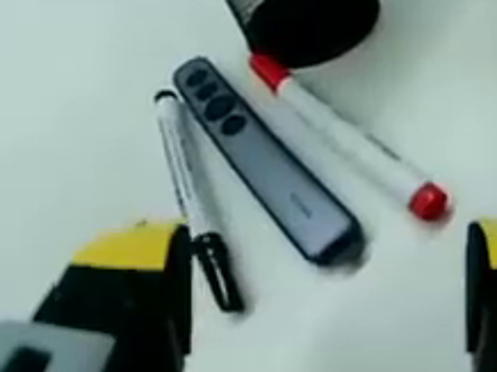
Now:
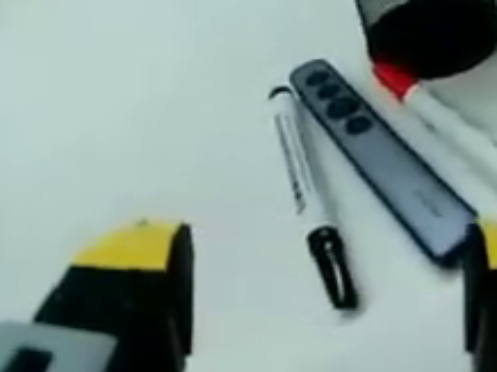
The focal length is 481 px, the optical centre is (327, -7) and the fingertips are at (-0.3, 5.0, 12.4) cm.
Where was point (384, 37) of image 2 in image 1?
[260, 28]
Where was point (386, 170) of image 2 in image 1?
[261, 170]
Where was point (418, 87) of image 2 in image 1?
[290, 80]
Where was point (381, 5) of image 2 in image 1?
out of view
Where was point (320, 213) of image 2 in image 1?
[202, 219]
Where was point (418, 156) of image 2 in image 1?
[292, 154]
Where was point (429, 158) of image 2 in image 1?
[303, 155]
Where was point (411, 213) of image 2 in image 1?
[286, 213]
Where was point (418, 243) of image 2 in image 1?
[294, 243]
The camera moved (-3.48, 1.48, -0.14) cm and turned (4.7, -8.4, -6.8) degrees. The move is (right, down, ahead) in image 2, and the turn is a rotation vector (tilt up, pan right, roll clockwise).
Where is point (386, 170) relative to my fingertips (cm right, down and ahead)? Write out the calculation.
In image 1: (261, 170)
Lens distortion: too large to triangulate
Estimated depth ≈ 19.0 cm
Right of the camera ≈ 2.4 cm
Down from the camera ≈ 7.3 cm
Offset = (right, down, depth) − fingertips = (2.4, 7.3, 19.0) − (-0.3, 5.0, 12.4) = (2.7, 2.3, 6.6) cm
Between the fingers? no
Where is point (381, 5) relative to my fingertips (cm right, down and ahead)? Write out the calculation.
In image 1: out of view, so can't triangulate
Estimated depth ≈ 23.8 cm
Right of the camera = (x − centre x) × depth ÷ focal length = (381 − 327) × 23.8 ÷ 481 = 2.7 cm
Down from the camera = (y − centre y) × depth ÷ focal length = (5 − (-7)) × 23.8 ÷ 481 = 0.6 cm
Offset = (right, down, depth) − fingertips = (2.7, 0.6, 23.8) − (-0.3, 5.0, 12.4) = (3.0, -4.4, 11.4) cm
Between the fingers? no
